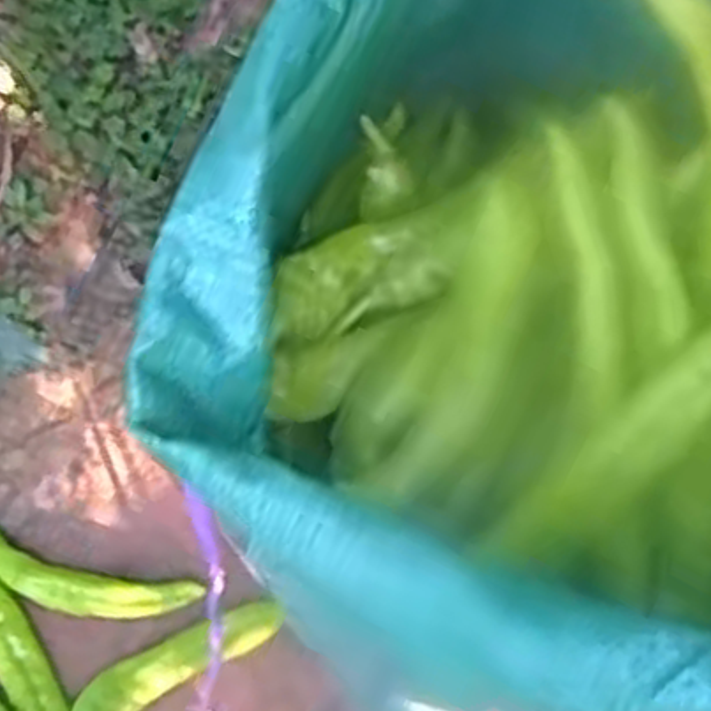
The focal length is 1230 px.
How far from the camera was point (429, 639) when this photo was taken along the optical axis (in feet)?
1.348

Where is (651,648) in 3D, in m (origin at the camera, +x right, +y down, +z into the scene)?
(0.096, 0.095, 0.394)

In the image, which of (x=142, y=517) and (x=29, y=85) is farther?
(x=29, y=85)

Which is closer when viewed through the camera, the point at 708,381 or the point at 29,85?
the point at 708,381

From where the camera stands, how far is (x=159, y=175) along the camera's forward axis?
1074 millimetres

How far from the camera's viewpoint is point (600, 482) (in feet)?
1.611

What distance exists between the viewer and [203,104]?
1.098 meters

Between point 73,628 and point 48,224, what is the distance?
351mm

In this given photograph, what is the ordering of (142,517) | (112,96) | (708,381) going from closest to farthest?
(708,381) < (142,517) < (112,96)

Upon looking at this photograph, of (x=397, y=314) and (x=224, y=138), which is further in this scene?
(x=397, y=314)

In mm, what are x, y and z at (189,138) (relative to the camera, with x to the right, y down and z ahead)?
(-144, -189, 1083)

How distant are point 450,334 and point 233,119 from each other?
0.486 ft

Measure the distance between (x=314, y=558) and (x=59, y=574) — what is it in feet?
1.946

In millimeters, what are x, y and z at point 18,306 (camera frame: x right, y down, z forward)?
(-287, -42, 1063)

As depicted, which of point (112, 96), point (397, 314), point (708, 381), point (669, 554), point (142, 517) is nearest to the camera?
point (708, 381)

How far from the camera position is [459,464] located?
552mm

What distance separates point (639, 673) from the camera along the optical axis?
39.2cm

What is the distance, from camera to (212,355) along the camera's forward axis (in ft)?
1.602

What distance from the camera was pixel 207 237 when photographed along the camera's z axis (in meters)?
0.488

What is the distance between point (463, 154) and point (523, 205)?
16.0 cm

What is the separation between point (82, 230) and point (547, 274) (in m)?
0.621

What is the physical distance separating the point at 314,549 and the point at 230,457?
0.159 ft

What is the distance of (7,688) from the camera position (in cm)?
92.7
